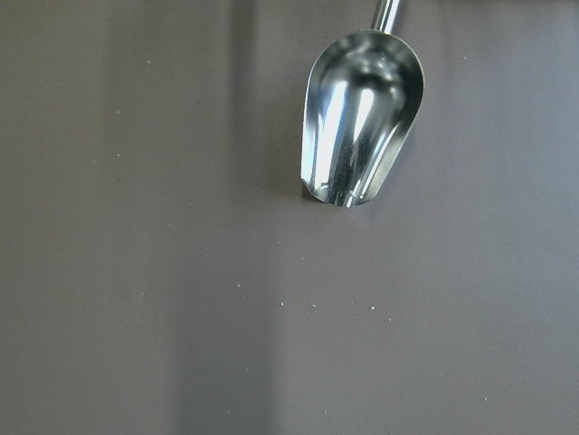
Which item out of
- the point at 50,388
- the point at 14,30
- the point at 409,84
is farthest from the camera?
the point at 14,30

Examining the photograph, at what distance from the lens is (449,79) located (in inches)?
15.06

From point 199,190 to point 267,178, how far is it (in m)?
0.06

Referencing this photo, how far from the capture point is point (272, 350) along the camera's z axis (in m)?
0.37

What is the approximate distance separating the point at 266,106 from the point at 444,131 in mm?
165

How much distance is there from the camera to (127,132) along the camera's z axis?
39.8cm

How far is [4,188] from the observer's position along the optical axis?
0.40m

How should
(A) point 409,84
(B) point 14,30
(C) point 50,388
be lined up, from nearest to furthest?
(A) point 409,84
(C) point 50,388
(B) point 14,30

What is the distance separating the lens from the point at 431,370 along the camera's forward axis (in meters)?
0.36

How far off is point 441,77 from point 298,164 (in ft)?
0.50

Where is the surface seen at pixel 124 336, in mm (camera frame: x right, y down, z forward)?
(-151, 110, 381)

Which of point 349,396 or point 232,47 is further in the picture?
point 232,47

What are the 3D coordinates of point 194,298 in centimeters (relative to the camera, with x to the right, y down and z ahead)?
(-8.8, 7.5, 38.0)

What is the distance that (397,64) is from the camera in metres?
0.35

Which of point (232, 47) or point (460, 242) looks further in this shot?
point (232, 47)

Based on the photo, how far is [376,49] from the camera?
350 millimetres

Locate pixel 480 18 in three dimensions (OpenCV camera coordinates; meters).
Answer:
(0.176, -0.182, 0.386)

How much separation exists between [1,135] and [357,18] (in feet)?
1.19

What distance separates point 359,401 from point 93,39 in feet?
1.38

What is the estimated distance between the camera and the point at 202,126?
39.4 cm

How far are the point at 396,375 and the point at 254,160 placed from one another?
22.9 centimetres

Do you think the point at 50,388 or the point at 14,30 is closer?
the point at 50,388

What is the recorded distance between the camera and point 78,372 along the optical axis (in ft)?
1.25
